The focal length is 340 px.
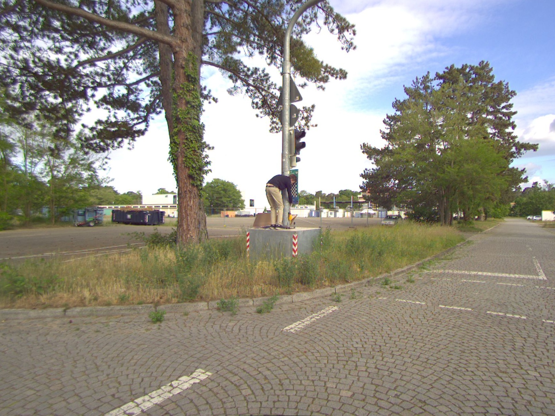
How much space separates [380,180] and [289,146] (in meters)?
35.6

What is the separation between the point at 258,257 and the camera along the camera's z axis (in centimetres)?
735

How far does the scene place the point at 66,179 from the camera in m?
25.8

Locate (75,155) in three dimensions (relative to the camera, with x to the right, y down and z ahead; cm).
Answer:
(-1671, -422, 2844)

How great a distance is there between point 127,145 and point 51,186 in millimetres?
16354

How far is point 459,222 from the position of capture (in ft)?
127

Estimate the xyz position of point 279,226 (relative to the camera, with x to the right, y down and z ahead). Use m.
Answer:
(0.05, 0.42, 8.22)

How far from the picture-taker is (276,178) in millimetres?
8176

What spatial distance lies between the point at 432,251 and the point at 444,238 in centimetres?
391

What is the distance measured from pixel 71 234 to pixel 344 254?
50.7 ft

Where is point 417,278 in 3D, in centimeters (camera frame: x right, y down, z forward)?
(340, 164, 830)

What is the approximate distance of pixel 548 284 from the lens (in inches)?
286

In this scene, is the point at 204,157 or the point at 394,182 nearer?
the point at 204,157

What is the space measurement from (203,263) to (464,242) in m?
16.0

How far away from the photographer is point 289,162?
8853 mm

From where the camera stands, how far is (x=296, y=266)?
21.6 ft

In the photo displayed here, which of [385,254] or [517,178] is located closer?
[385,254]

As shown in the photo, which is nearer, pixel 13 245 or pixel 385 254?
pixel 385 254

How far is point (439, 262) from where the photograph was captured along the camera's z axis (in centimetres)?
1092

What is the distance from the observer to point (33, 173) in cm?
2511

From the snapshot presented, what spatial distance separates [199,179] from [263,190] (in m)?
2.85

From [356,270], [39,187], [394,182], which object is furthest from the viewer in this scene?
[394,182]

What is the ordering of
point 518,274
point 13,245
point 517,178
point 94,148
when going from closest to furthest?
point 518,274 < point 13,245 < point 94,148 < point 517,178
